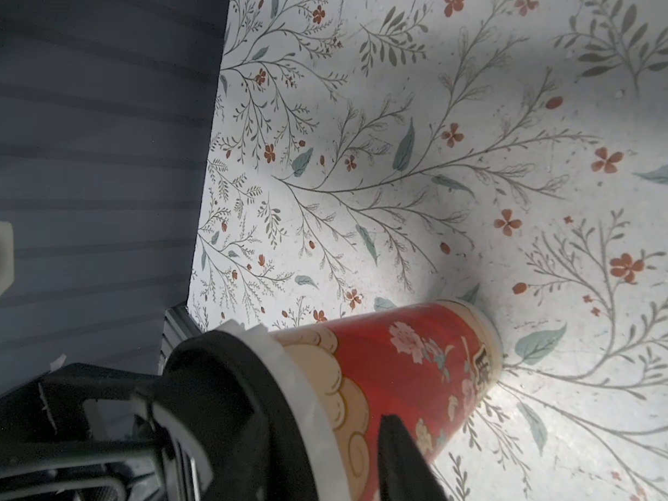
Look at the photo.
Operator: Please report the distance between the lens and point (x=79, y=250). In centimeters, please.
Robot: 44.8 cm
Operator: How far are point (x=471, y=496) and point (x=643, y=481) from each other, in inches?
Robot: 3.8 in
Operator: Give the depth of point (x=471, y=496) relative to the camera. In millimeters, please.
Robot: 244 mm
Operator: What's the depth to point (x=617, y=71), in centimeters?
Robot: 17.4 cm
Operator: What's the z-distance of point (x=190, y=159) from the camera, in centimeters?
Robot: 49.0 cm
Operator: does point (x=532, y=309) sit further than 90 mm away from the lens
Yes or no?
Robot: yes
